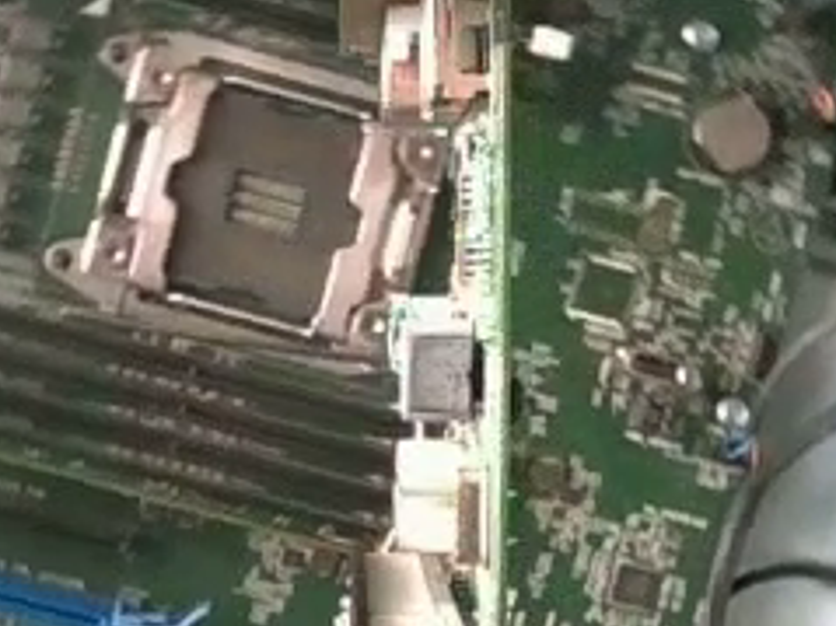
Side to side, the width of the CPU socket located at (x=267, y=204) is about 8.3 cm.
The distance between the lens and the motherboard located at (x=50, y=246) is 35.9 cm.
